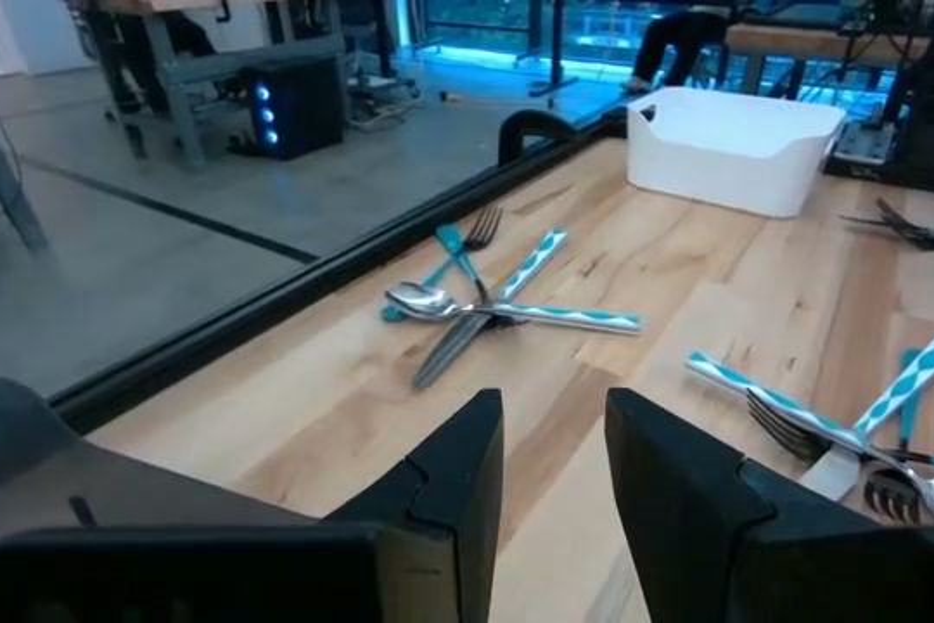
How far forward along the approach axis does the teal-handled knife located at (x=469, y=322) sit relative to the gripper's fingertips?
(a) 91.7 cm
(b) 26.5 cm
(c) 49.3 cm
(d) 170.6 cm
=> (b)
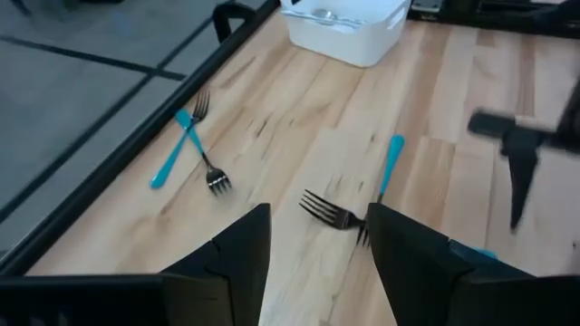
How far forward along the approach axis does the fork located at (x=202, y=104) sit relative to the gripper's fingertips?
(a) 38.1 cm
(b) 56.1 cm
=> (a)
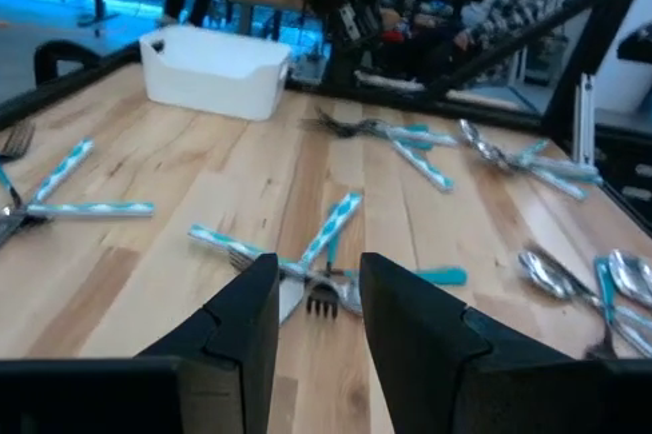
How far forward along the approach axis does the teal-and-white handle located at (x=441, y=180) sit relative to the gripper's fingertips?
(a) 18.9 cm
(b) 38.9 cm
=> (b)
